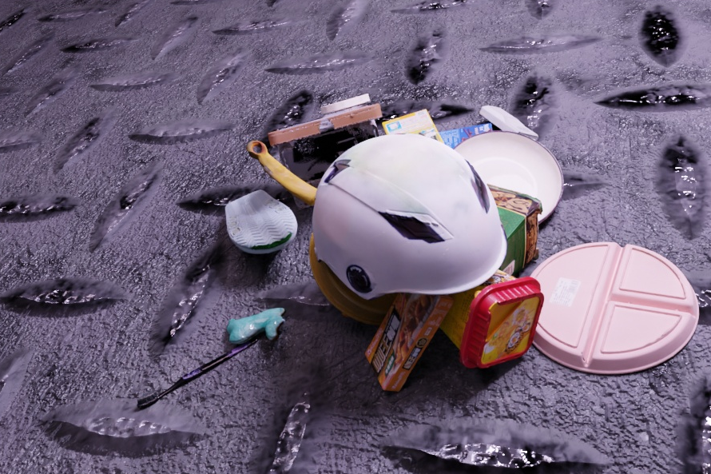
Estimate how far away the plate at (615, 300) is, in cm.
97.1
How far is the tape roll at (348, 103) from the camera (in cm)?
125.3
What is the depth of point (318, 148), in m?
1.156
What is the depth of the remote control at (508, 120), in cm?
131.8
